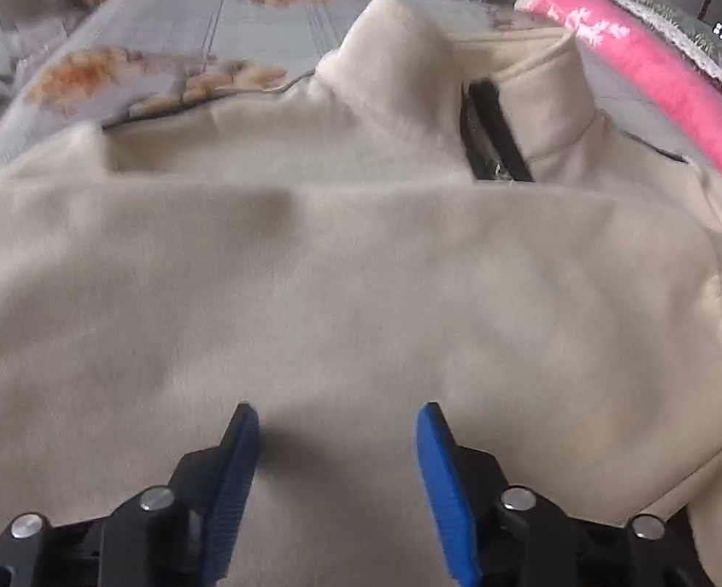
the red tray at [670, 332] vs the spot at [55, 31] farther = Can't see any red tray.
pixel of the floral bed sheet = [205, 23]
closest between the spot at [210, 421] and the spot at [232, 70] = The spot at [210, 421].
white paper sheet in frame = False.
pink blanket pixel = [667, 81]
pixel of the large cream zip-neck sweatshirt = [352, 279]
